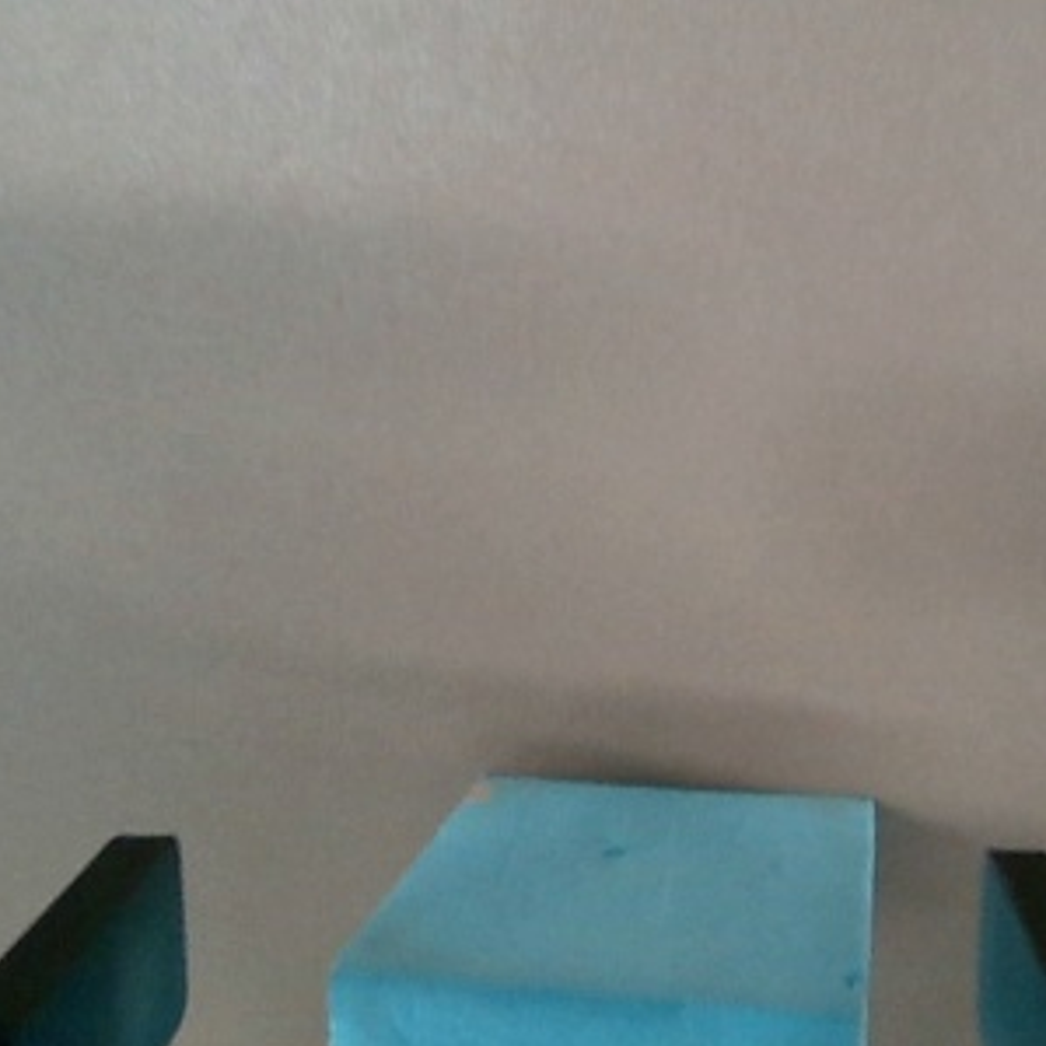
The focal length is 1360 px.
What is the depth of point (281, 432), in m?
0.21
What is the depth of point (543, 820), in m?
0.20
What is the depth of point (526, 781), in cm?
20.8
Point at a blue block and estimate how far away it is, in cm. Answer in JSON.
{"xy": [599, 1016], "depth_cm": 15.0}
